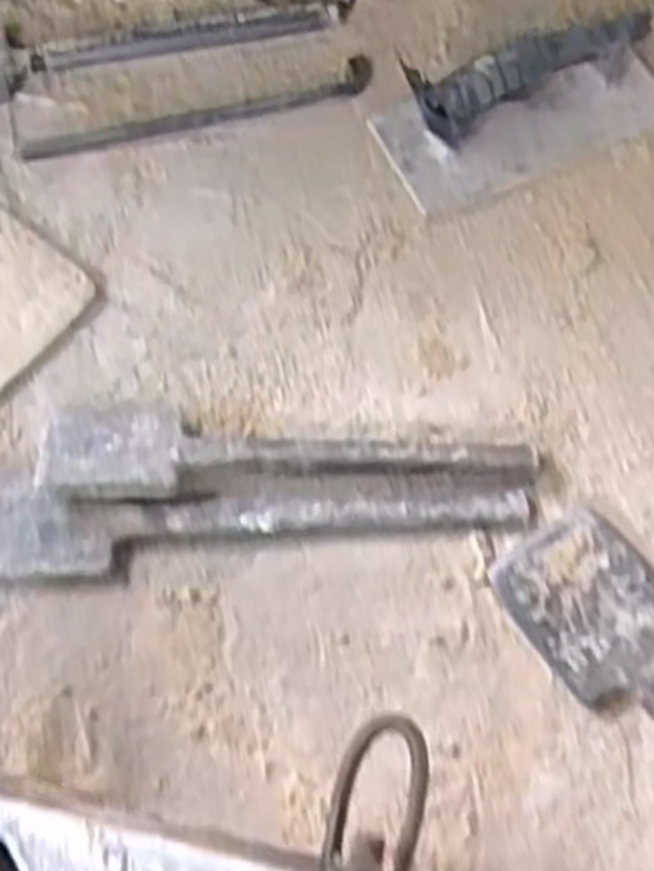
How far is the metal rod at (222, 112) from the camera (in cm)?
71.2
